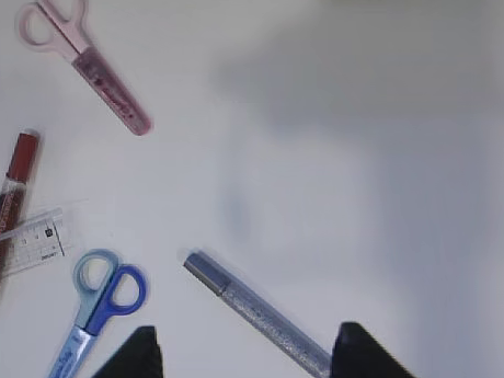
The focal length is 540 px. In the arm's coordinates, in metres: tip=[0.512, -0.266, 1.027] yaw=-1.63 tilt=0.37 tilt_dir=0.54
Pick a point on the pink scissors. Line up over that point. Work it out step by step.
Pink scissors: pixel (67, 39)
Where the gripper would land: (313, 223)
Error right in the picture ~ -0.171 m
Error up in the picture ~ 0.124 m
Picture right, in the arm's axes = (cos(yaw), sin(yaw)) = (cos(-1.63), sin(-1.63)) = (-0.059, -0.998)
Picture up, in the arm's axes = (-sin(yaw), cos(yaw)) = (0.998, -0.059)
Move = error right * picture right + error up * picture up = -0.171 * (-0.059, -0.998) + 0.124 * (0.998, -0.059) = (0.134, 0.163) m
New position = tip + move = (0.512, -0.266) + (0.134, 0.163) = (0.646, -0.103) m
Distance to move = sqrt(0.134**2 + 0.163**2) = 0.211 m
Lined up before moving (within 0.02 m)? 0.211 >= 0.02, so no
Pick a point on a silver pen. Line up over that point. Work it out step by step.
Silver pen: pixel (254, 310)
Where the gripper would land: (313, 223)
Error right in the picture ~ -0.037 m
Error up in the picture ~ -0.056 m
Picture right, in the arm's axes = (cos(yaw), sin(yaw)) = (cos(-1.63), sin(-1.63)) = (-0.059, -0.998)
Picture up, in the arm's axes = (-sin(yaw), cos(yaw)) = (0.998, -0.059)
Move = error right * picture right + error up * picture up = -0.037 * (-0.059, -0.998) + (-0.056) * (0.998, -0.059) = (-0.054, 0.040) m
New position = tip + move = (0.512, -0.266) + (-0.054, 0.040) = (0.458, -0.226) m
Distance to move = sqrt((-0.054)**2 + 0.040**2) = 0.067 m
Lined up before moving (within 0.02 m)? 0.067 >= 0.02, so no
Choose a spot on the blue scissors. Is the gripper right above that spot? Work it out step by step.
Blue scissors: pixel (99, 307)
Where the gripper would land: (313, 223)
Error right in the picture ~ -0.148 m
Error up in the picture ~ -0.061 m
Picture right, in the arm's axes = (cos(yaw), sin(yaw)) = (cos(-1.63), sin(-1.63)) = (-0.059, -0.998)
Picture up, in the arm's axes = (-sin(yaw), cos(yaw)) = (0.998, -0.059)
Move = error right * picture right + error up * picture up = -0.148 * (-0.059, -0.998) + (-0.061) * (0.998, -0.059) = (-0.052, 0.151) m
New position = tip + move = (0.512, -0.266) + (-0.052, 0.151) = (0.460, -0.115) m
Distance to move = sqrt((-0.052)**2 + 0.151**2) = 0.160 m
Lined up (within 0.02 m)? 0.160 >= 0.02, so no
